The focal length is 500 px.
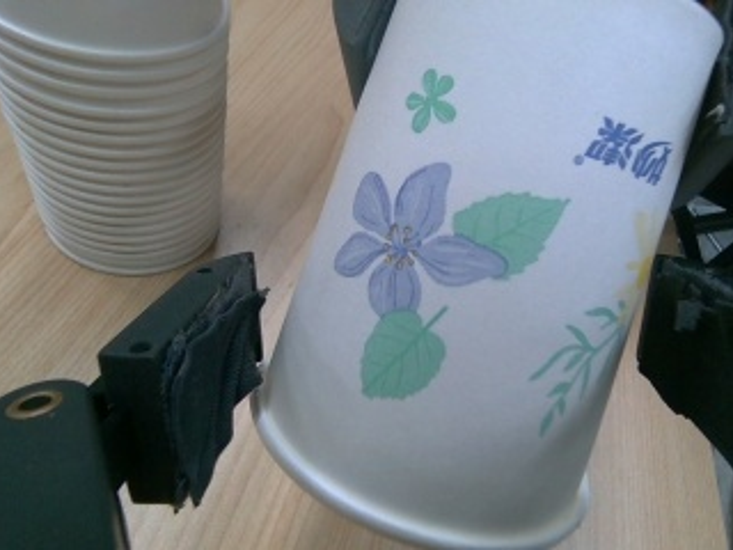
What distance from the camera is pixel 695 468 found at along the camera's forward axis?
22.4 cm

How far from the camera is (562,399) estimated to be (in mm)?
79

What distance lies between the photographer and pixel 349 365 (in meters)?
0.08

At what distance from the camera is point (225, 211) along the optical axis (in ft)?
0.82

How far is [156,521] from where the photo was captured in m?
0.17

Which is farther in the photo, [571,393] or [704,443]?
[704,443]

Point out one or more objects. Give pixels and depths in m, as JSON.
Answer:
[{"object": "cup", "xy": [477, 285], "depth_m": 0.077}]

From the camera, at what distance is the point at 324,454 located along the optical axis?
8.7 cm

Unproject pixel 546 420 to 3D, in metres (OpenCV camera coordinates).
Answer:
(0.029, 0.024, 0.079)

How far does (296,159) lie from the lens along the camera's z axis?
0.934 feet

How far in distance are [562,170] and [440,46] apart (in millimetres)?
27

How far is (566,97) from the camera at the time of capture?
0.07 metres

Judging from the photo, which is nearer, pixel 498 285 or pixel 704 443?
pixel 498 285

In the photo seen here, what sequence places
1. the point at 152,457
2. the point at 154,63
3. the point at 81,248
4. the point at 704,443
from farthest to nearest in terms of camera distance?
1. the point at 704,443
2. the point at 81,248
3. the point at 154,63
4. the point at 152,457

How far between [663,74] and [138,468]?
0.311 ft

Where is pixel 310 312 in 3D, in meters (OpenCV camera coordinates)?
(-0.010, 0.007, 0.090)

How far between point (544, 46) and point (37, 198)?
0.649 ft

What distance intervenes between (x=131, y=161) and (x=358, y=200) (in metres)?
0.12
